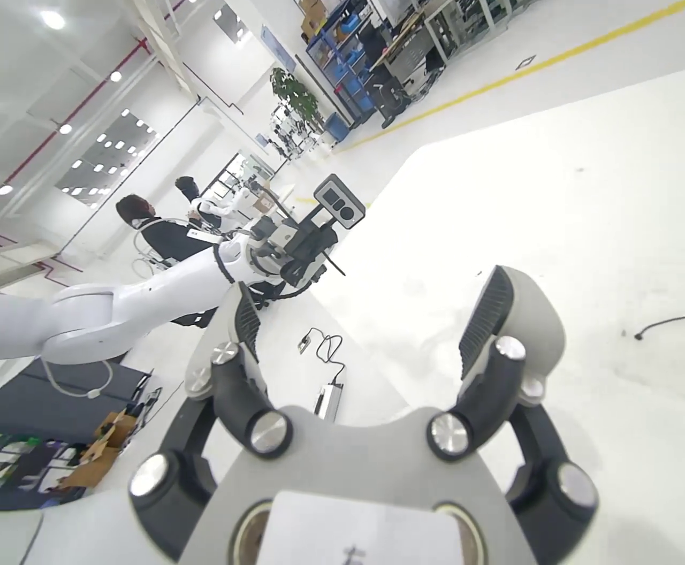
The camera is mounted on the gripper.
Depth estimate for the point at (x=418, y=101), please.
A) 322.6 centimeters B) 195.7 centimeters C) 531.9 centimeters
A
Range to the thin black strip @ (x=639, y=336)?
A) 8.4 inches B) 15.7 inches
A
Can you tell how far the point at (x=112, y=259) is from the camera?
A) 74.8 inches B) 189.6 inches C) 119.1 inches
B
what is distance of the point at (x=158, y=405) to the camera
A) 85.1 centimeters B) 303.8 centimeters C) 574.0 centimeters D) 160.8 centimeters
B
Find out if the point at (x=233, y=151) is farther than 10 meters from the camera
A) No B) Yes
A
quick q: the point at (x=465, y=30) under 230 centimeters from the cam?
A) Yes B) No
B
